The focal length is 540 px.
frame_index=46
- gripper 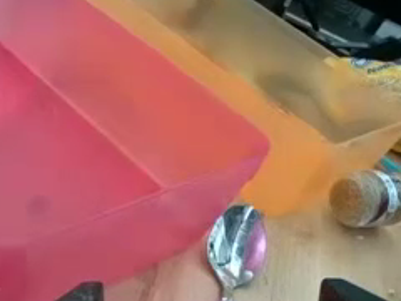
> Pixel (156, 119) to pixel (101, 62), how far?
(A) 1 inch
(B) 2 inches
B
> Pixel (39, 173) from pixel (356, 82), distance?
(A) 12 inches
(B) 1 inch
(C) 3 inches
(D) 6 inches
A
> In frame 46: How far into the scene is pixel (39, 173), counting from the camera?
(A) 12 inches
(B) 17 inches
A
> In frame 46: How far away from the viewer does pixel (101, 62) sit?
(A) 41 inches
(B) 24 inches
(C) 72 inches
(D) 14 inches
D
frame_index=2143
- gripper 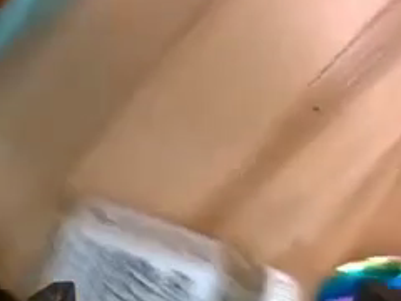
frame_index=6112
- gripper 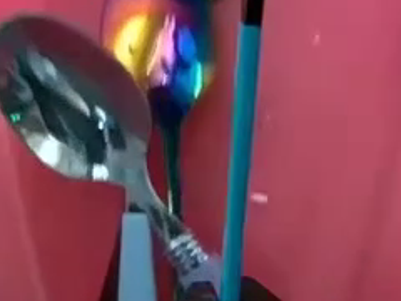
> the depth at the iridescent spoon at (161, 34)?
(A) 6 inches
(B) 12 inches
A
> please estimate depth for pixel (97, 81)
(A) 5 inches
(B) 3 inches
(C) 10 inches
A
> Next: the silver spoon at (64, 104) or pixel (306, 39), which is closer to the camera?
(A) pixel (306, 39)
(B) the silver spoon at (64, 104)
B
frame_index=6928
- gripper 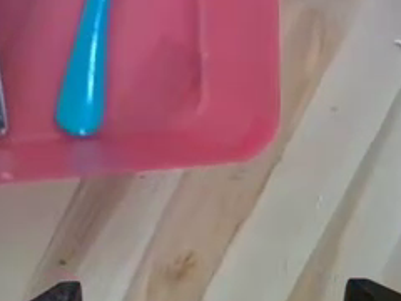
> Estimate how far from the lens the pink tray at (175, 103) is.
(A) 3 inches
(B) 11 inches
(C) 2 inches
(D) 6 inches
B
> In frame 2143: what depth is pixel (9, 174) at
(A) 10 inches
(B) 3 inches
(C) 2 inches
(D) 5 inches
A
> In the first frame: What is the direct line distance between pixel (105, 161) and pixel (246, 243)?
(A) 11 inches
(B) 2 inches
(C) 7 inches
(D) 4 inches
D
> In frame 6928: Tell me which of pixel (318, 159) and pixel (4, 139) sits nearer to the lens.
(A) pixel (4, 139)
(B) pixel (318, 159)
A
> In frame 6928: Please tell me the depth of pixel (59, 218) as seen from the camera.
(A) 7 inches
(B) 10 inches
B
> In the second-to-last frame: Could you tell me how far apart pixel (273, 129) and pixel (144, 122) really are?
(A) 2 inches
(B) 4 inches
A
